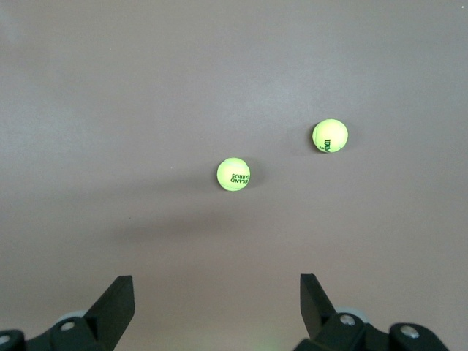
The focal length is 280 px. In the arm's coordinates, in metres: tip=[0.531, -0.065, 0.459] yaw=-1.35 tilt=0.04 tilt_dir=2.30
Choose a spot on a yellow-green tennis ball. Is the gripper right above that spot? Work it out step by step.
Yellow-green tennis ball: pixel (232, 175)
Spot straight below the gripper: (236, 178)
Offset right in the picture: about -0.006 m
Offset up in the picture: about 0.008 m
Picture right, in the arm's axes = (cos(yaw), sin(yaw)) = (cos(-1.35), sin(-1.35)) = (0.219, -0.976)
Picture up, in the arm's axes = (-sin(yaw), cos(yaw)) = (0.976, 0.219)
Move = offset right * picture right + offset up * picture up = -0.006 * (0.219, -0.976) + 0.008 * (0.976, 0.219) = (0.006, 0.008) m
New position = tip + move = (0.531, -0.065) + (0.006, 0.008) = (0.537, -0.057) m
Distance to move = sqrt(0.006^2 + 0.008^2) = 0.010 m
Lined up (within 0.02 m)? 0.010 < 0.02, so yes
